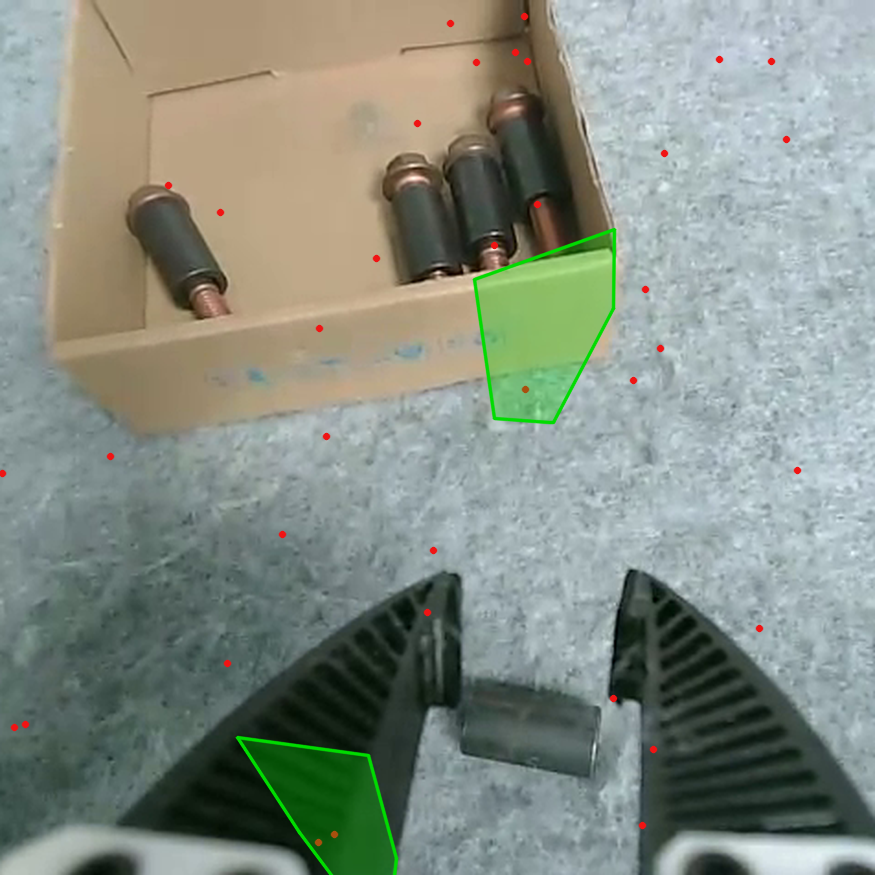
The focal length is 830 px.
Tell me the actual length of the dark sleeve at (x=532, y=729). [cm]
3.6 cm

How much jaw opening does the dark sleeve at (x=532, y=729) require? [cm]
1.9 cm

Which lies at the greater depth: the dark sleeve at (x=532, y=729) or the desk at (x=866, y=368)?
the desk

